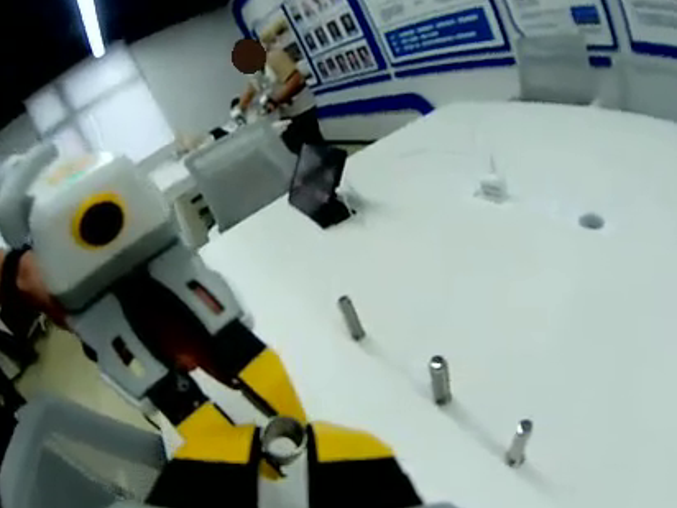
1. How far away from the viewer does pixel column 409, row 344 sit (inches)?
The camera is 13.8 inches from pixel column 409, row 344.
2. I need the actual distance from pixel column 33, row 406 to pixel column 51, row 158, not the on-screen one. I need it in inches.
It comes to 10.9 inches.
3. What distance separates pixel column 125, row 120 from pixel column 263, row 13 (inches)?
About 86.0 inches, straight-line.
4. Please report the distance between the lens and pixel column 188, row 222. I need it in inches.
It's about 81.8 inches away.
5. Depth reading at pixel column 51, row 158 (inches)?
Looks like 5.0 inches.
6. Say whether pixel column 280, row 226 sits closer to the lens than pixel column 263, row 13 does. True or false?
True.
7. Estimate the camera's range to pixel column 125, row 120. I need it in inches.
138.5 inches.
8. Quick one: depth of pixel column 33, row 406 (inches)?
Estimated at 8.6 inches.
